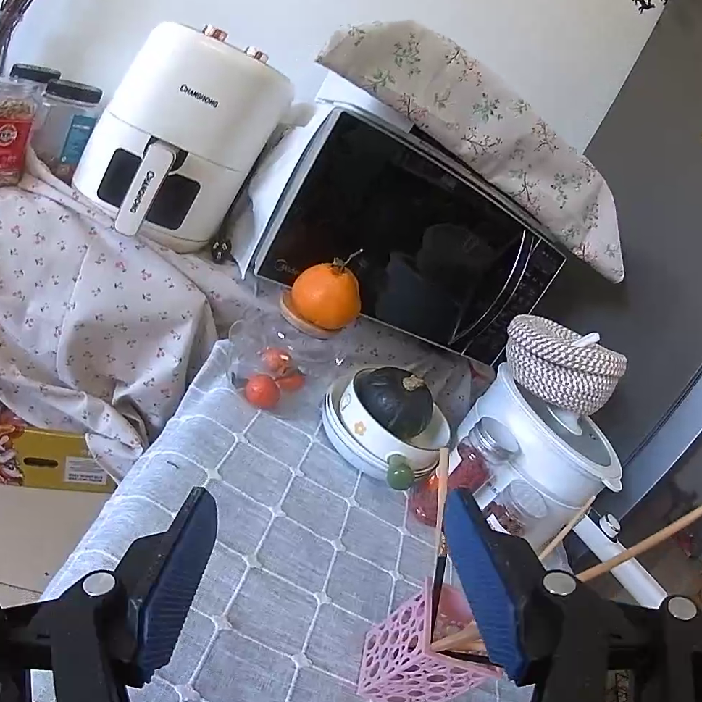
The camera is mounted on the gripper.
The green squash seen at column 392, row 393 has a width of 10.5 cm.
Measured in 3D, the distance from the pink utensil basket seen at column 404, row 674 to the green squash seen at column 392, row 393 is 34.0 cm.
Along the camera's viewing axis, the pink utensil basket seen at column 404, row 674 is 28.3 cm out.
